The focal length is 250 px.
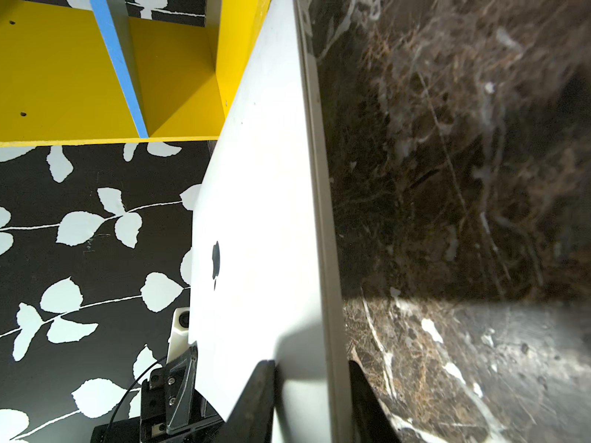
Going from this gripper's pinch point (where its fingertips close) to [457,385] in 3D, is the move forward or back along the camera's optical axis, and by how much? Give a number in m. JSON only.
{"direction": "forward", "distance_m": 0.020}

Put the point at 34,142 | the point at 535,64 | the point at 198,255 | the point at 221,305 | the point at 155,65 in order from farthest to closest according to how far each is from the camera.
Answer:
the point at 155,65 → the point at 34,142 → the point at 198,255 → the point at 221,305 → the point at 535,64

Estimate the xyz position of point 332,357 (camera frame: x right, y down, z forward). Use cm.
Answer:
(1.0, 3.3, 6.4)

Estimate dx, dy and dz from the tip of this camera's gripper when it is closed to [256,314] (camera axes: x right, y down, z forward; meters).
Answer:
(-0.022, -0.013, 0.020)

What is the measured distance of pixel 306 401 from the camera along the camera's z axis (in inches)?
2.78

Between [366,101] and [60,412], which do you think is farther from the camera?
[60,412]

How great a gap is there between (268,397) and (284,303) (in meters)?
0.027

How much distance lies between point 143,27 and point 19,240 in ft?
1.859

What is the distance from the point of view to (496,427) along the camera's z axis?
100mm

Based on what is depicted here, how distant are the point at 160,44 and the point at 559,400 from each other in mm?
567

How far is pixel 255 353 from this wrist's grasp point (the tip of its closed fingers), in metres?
0.028

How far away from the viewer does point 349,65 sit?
15.3 centimetres

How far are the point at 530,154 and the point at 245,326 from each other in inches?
5.29

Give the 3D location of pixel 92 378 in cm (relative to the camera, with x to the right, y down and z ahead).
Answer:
(-48.9, 35.3, 60.7)

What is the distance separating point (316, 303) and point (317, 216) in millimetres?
24

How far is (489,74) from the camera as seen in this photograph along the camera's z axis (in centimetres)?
8.7

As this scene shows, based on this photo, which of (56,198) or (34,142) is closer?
(34,142)

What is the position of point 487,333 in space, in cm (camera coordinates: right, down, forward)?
(8.0, 4.3, 9.9)

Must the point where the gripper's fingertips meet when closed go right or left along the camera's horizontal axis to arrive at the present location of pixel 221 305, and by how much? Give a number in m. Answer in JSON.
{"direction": "left", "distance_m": 0.057}

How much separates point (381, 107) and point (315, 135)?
74 mm

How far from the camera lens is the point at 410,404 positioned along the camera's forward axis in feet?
0.475

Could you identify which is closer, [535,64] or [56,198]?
[535,64]

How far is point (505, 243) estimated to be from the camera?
8.9cm

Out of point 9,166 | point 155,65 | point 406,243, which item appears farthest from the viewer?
point 9,166

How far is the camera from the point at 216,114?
435mm

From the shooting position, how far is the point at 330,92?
175 millimetres

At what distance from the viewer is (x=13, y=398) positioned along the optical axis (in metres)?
0.556
